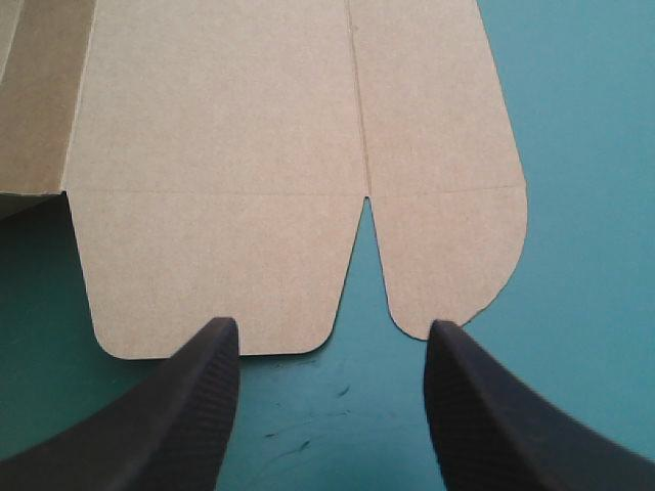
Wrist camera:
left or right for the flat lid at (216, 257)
left
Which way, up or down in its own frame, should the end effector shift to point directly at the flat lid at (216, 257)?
down
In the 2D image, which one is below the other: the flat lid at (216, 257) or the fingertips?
the fingertips
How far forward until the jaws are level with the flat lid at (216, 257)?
16.3 cm
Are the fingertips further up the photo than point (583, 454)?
yes
